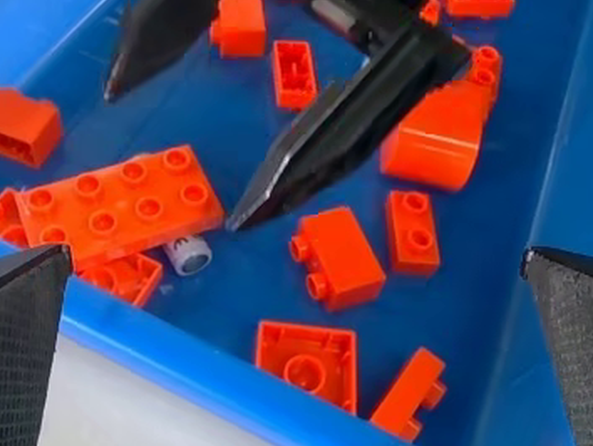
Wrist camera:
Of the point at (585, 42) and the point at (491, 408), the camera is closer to the point at (491, 408).
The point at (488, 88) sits 27.6 centimeters from the camera.
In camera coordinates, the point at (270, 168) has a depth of 18.4 centimeters.
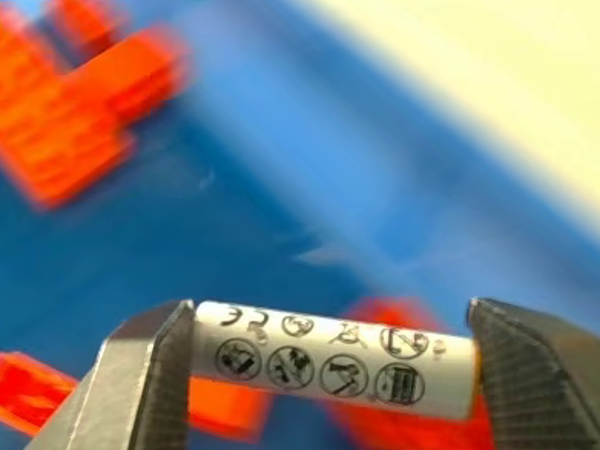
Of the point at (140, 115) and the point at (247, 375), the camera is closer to the point at (247, 375).
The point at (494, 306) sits 9.6 centimeters from the camera.
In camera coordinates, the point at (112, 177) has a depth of 20.7 centimeters.
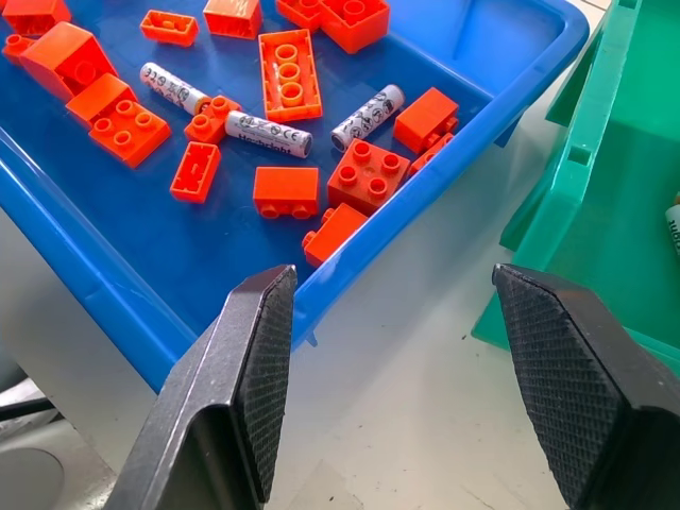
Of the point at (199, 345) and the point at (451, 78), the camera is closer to the point at (199, 345).
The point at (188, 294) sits 19.6 centimeters from the camera.
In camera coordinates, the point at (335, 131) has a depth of 22.0 centimeters.
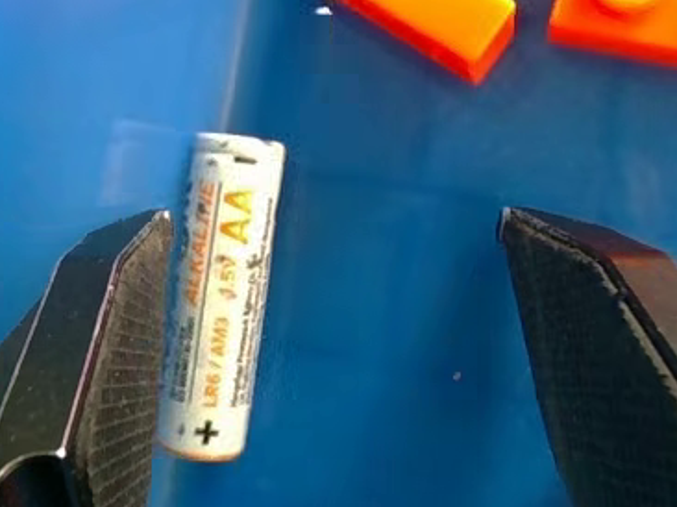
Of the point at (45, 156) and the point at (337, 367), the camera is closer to the point at (45, 156).
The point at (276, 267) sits 12.5 centimeters from the camera.
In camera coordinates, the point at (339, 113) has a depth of 12.2 centimeters.
